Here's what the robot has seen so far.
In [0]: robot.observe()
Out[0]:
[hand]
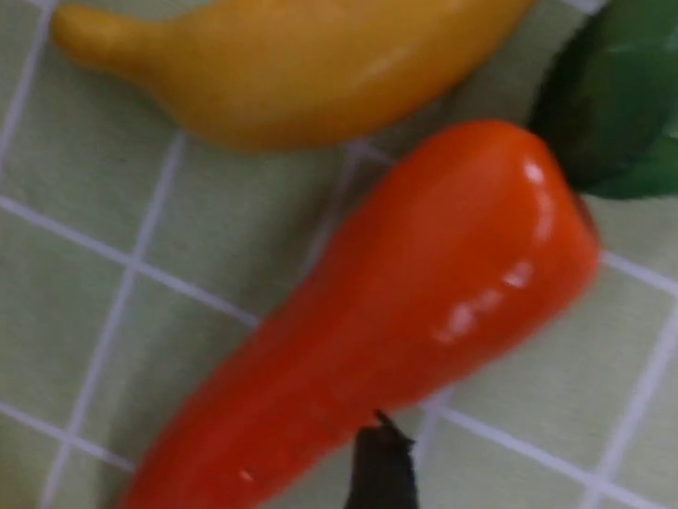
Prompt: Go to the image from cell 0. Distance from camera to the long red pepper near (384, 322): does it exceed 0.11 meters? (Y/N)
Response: Y

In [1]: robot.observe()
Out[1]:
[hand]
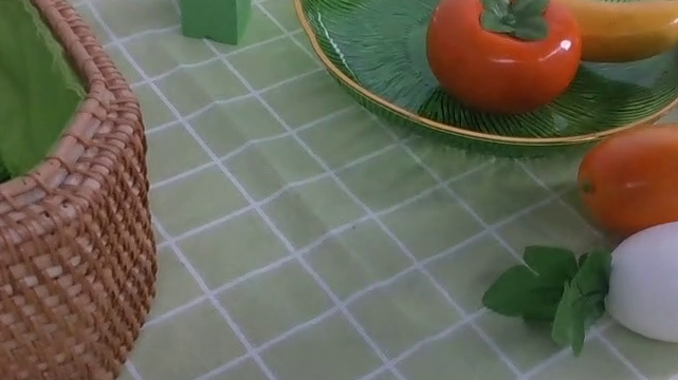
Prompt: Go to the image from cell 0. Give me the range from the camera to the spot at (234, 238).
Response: 0.196 meters

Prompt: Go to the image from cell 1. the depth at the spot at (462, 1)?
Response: 0.514 meters

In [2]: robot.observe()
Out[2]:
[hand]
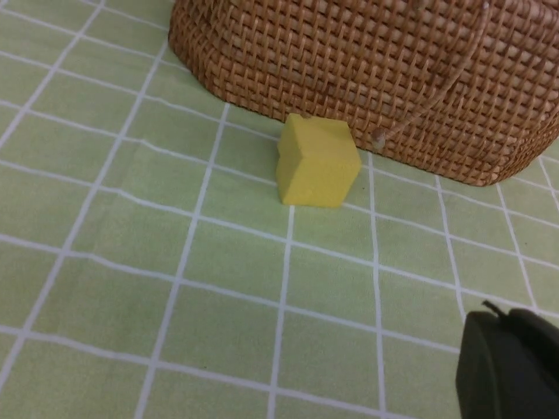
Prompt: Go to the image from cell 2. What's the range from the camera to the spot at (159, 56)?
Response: 0.333 meters

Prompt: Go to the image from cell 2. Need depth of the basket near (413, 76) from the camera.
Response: 0.276 meters

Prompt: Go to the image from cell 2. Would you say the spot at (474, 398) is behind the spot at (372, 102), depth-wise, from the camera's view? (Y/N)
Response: N

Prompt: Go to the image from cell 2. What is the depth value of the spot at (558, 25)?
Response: 0.250 meters

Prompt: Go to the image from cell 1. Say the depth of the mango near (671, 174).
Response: 0.432 meters

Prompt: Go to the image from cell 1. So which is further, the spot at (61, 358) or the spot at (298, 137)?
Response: the spot at (298, 137)

